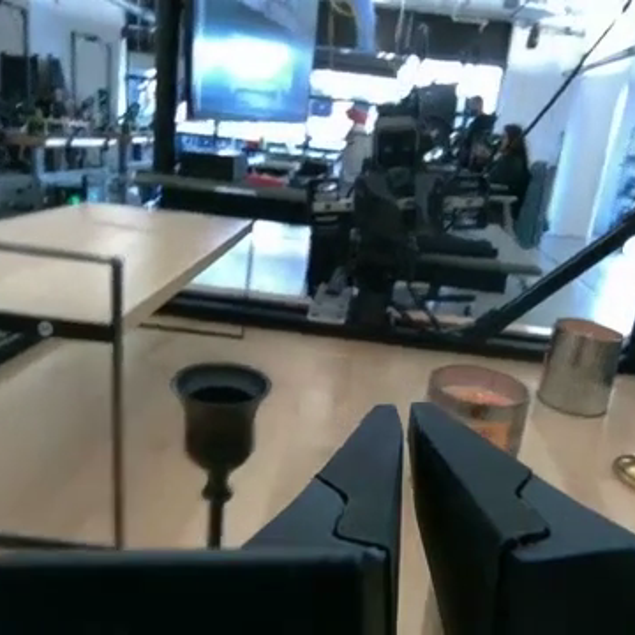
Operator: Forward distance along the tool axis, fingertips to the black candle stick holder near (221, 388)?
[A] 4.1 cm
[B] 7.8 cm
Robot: [B]
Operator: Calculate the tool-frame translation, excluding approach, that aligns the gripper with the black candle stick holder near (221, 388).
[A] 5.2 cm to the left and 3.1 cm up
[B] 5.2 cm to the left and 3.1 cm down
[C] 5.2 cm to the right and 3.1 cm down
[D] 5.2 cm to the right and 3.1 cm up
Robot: [B]
